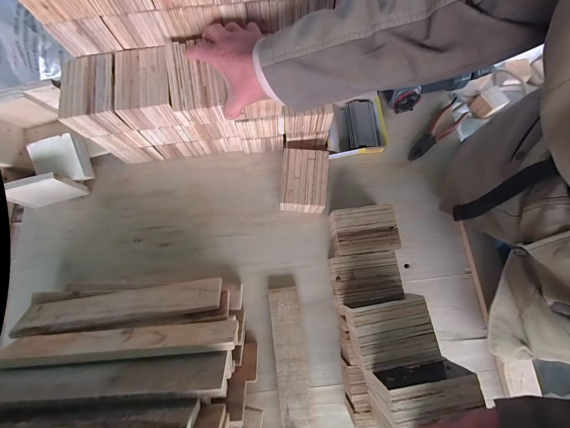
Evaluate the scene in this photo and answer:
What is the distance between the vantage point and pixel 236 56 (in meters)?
0.368

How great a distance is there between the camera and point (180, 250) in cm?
56.6

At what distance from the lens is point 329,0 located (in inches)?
16.40

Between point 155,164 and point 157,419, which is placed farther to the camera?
point 155,164

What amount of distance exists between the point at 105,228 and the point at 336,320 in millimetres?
533

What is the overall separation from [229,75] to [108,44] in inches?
9.79

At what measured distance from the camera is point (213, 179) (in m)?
0.606

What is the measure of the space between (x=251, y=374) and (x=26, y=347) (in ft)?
1.180

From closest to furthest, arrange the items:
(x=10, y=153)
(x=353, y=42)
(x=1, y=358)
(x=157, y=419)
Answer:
1. (x=353, y=42)
2. (x=157, y=419)
3. (x=1, y=358)
4. (x=10, y=153)

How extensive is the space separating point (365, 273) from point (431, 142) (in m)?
0.357

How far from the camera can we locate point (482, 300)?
0.531m

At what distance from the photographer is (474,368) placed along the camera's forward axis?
1.669ft

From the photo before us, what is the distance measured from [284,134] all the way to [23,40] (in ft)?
3.025

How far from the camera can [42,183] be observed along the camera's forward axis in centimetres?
51.3

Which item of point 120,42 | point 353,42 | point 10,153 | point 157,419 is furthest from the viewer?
point 10,153

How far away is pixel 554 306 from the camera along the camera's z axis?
0.395 metres

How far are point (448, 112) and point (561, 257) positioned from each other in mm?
417

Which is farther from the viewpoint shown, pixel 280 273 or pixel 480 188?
pixel 280 273

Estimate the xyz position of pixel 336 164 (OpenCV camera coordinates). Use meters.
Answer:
(0.117, -0.114, 0.600)

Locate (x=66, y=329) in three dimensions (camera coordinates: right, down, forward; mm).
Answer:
(-374, 198, 454)

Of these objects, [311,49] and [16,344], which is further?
[16,344]

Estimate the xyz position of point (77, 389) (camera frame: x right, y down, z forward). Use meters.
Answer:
(-0.285, 0.241, 0.364)

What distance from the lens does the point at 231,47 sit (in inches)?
14.69
